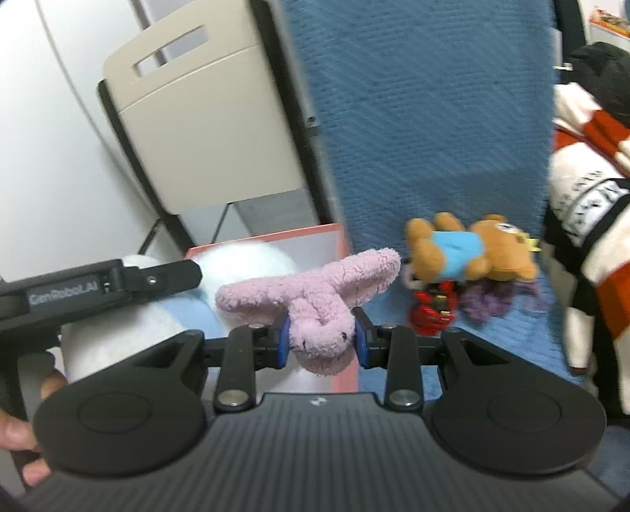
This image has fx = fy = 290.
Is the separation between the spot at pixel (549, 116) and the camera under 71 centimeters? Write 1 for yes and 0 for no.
1
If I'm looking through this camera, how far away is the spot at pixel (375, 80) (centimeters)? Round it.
31 centimeters
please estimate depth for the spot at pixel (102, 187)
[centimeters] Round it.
49 centimeters
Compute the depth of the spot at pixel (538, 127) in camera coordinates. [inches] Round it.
12 inches
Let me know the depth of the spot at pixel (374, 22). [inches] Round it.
10 inches
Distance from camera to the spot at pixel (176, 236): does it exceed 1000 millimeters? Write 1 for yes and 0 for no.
0
